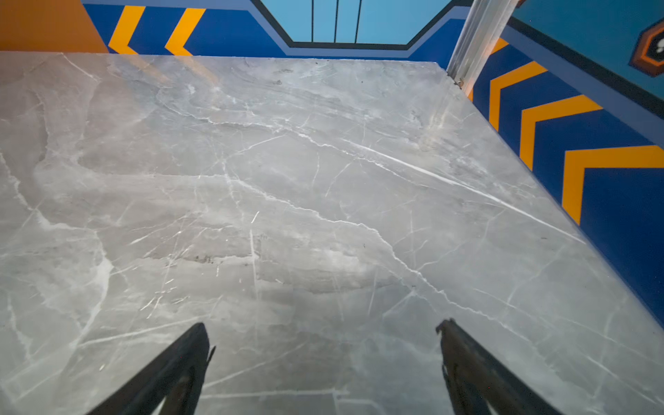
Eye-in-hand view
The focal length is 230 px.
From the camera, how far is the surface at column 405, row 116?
about 29.4 cm
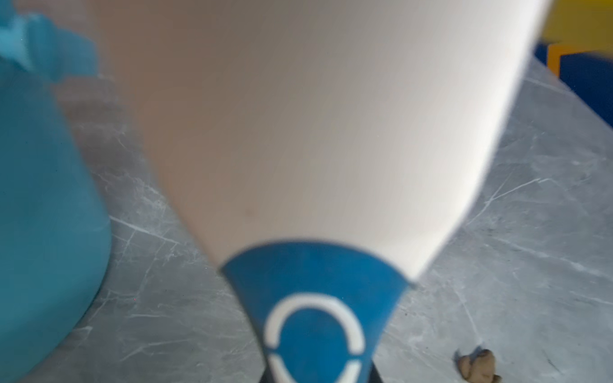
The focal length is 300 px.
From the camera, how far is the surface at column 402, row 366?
about 21.6 cm
